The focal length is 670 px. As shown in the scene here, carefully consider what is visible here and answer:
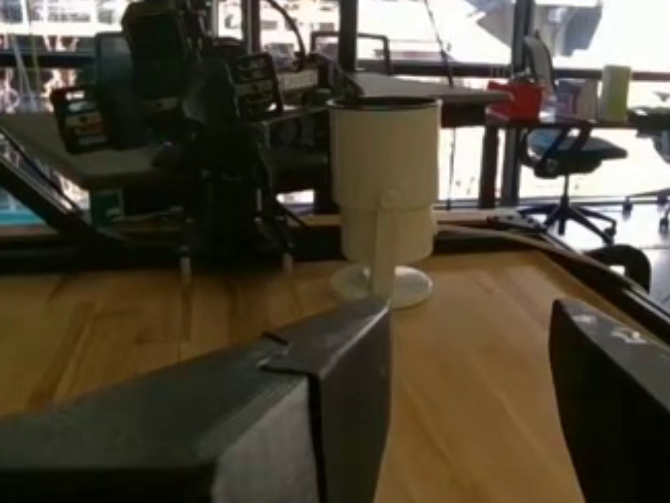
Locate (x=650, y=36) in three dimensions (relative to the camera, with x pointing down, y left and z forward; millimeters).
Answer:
(-1215, -1778, 3520)

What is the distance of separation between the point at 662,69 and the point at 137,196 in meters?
3.564

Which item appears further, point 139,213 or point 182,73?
point 139,213

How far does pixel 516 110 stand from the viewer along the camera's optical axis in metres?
2.446

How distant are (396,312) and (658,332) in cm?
24.4

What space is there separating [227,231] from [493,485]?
439 mm

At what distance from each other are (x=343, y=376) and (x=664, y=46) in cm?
411.2

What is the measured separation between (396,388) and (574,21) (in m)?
3.483

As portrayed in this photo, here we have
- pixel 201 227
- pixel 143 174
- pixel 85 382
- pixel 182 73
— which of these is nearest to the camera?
pixel 85 382

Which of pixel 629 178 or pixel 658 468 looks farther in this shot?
pixel 629 178

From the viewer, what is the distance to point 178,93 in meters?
0.586

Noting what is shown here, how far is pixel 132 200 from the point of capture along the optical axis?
2.914ft

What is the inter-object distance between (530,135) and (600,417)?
3.134 m

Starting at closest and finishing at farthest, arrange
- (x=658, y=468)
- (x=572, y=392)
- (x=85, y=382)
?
1. (x=658, y=468)
2. (x=572, y=392)
3. (x=85, y=382)

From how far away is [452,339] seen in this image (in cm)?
58.9

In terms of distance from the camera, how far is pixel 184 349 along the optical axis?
0.569 m

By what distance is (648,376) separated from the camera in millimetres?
73

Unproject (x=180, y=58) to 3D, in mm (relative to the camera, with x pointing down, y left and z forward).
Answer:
(-165, 130, 579)

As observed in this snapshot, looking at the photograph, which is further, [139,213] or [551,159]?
[551,159]

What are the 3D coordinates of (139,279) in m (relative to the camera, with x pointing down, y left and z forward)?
(0.027, 0.198, 0.719)

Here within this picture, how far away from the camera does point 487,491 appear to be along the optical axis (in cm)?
39.6

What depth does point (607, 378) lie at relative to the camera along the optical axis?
7.9 centimetres

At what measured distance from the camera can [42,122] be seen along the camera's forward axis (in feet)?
3.692
